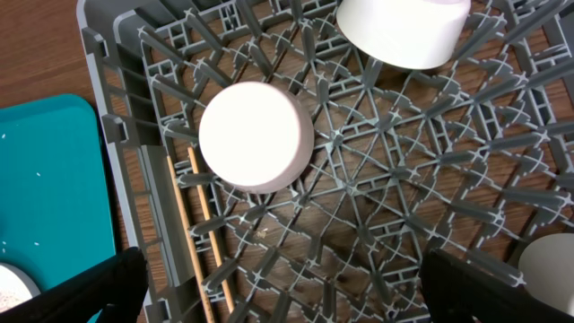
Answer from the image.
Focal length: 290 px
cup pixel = 404,31
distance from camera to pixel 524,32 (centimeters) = 28.6
